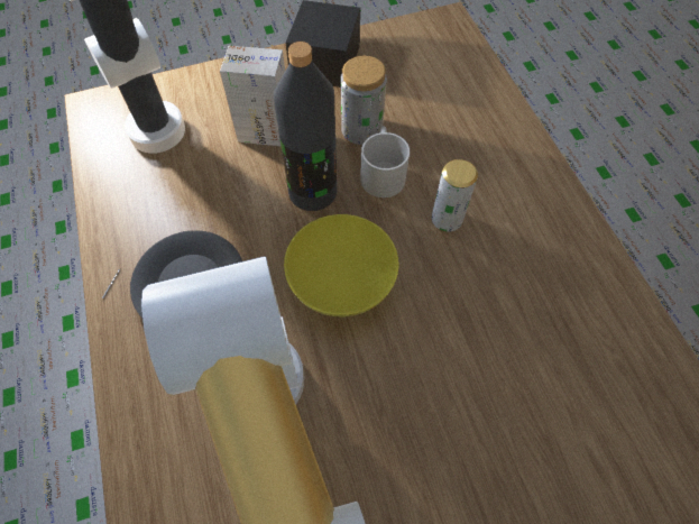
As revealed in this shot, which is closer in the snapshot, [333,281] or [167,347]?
[167,347]

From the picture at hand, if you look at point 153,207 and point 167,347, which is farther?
point 153,207

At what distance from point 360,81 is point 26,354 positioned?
155.9 cm

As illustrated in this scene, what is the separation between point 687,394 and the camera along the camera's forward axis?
2.679ft

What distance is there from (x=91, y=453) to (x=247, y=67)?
134.8 cm

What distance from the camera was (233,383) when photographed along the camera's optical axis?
1.427 ft

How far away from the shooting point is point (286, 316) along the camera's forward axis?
2.855 feet

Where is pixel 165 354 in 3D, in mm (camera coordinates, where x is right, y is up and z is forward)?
(-145, -72, 425)

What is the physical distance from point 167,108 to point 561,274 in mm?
771

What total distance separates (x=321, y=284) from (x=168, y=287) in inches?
17.93

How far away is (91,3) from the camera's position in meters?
0.72

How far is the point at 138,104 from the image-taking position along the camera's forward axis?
37.27 inches

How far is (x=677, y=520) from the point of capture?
2.417 feet

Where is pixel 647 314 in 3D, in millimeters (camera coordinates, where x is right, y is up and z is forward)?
(462, -82, 876)

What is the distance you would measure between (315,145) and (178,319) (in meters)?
0.46

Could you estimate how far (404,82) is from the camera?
111.9 cm

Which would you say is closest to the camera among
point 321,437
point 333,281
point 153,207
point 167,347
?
point 167,347

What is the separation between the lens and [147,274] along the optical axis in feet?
2.93

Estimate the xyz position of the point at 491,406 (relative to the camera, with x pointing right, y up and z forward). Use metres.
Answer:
(0.205, -0.209, 0.805)

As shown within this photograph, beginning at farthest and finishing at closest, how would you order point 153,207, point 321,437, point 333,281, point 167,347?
point 153,207, point 333,281, point 321,437, point 167,347

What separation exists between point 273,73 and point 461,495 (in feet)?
2.27

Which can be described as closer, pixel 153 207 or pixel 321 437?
pixel 321 437

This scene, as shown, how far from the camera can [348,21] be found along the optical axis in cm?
106.7
